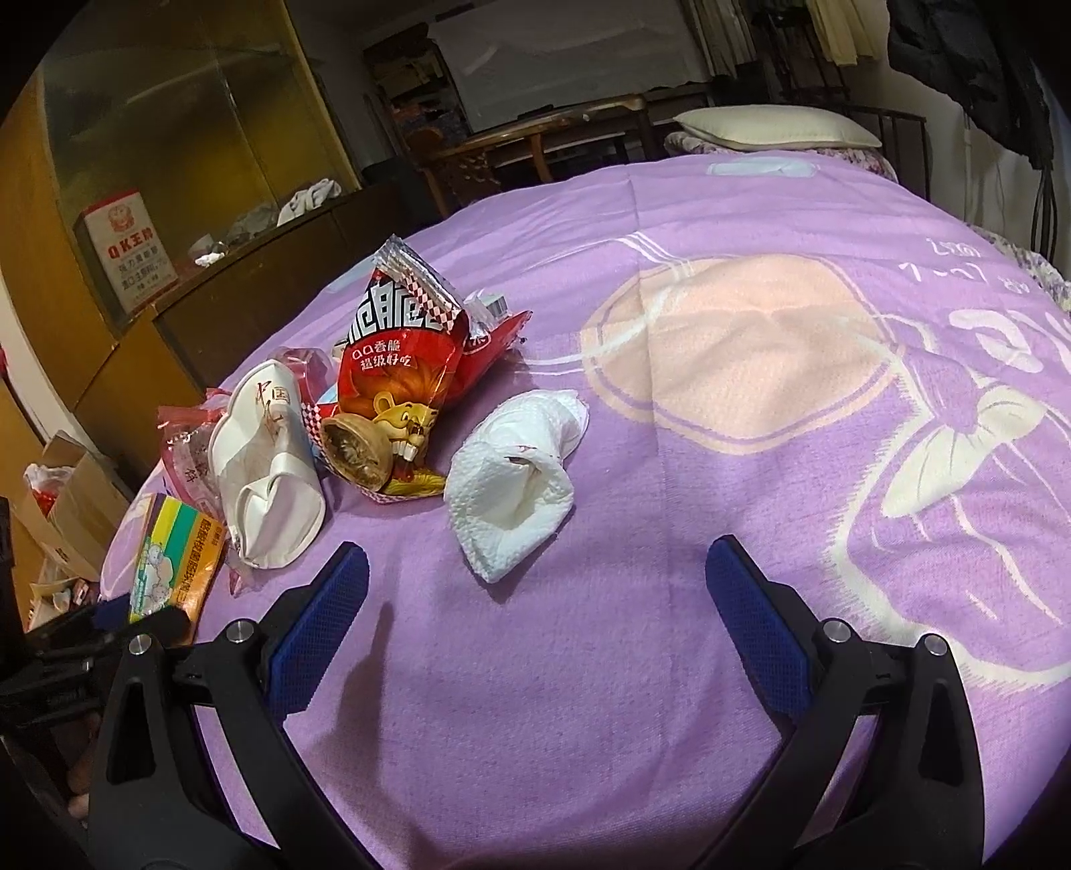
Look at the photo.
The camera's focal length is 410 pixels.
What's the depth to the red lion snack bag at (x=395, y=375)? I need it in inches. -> Around 5.8 inches.
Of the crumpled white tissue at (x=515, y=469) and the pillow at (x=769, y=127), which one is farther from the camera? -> The pillow.
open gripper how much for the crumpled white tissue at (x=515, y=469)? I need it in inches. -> Around 1.6 inches.
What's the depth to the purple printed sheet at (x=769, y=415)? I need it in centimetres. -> Around 12.5 centimetres.
